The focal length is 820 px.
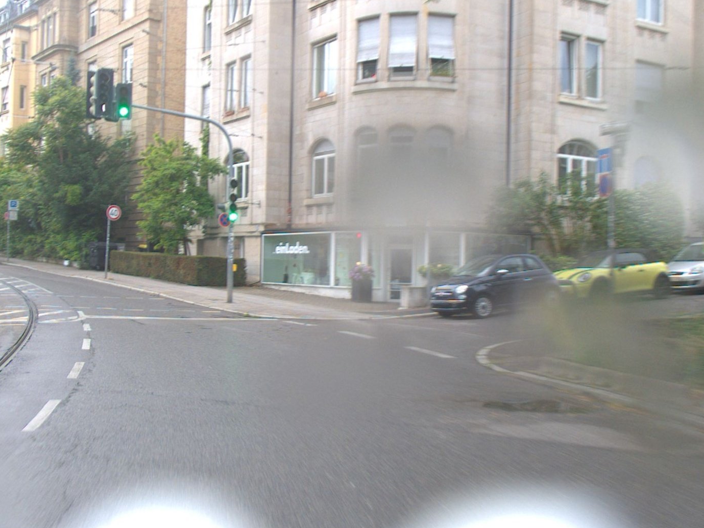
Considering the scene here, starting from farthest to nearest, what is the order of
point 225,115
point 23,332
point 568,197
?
1. point 225,115
2. point 568,197
3. point 23,332

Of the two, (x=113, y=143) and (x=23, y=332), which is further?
(x=113, y=143)

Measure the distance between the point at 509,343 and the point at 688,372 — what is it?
6603 mm

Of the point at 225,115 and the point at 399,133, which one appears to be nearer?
the point at 399,133

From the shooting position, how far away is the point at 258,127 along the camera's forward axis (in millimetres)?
33209

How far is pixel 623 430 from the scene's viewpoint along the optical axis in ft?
25.0

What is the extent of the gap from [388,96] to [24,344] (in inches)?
672

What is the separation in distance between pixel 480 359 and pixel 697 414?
520 centimetres

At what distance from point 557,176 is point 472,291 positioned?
15.7m

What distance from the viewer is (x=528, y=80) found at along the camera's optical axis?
2935cm

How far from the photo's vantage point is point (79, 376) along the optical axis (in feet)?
34.5

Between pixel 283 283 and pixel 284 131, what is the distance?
581cm

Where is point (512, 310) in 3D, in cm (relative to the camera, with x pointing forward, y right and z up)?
(2251, 435, -119)

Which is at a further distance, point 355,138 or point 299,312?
point 355,138

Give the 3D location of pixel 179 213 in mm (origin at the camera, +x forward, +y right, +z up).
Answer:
(34382, -7228, 2025)

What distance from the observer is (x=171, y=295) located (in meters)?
27.2

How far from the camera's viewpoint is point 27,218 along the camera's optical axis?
50.6m

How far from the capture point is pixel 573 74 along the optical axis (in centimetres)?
3053

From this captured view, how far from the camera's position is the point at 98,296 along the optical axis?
26.9 metres

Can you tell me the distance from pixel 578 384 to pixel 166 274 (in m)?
26.0

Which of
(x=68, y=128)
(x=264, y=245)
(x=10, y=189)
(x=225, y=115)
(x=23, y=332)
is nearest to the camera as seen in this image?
(x=23, y=332)

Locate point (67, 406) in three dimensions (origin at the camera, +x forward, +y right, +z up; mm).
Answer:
(8366, -2909, -1393)

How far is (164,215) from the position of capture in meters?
35.2
